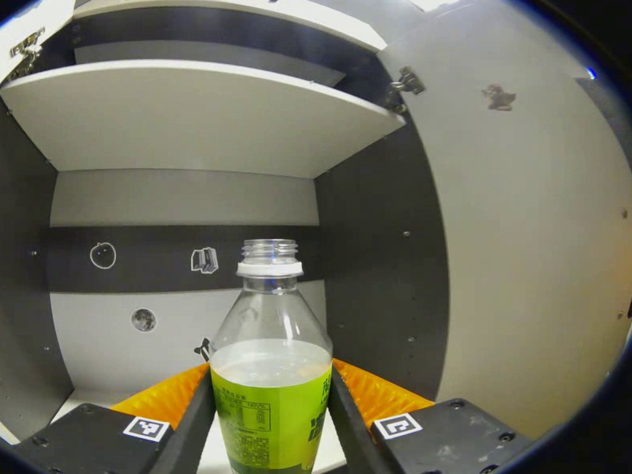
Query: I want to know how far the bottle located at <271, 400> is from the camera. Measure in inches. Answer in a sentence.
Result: It's roughly 3.5 inches from the lens.
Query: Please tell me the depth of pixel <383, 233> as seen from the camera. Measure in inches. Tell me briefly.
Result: Around 14.4 inches.
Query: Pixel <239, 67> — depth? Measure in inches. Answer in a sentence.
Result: That's 7.7 inches.
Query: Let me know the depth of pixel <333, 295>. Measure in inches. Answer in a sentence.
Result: It's about 18.5 inches away.
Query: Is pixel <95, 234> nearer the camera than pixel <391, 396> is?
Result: nope
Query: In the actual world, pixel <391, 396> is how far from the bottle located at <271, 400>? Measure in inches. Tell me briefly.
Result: 2.2 inches
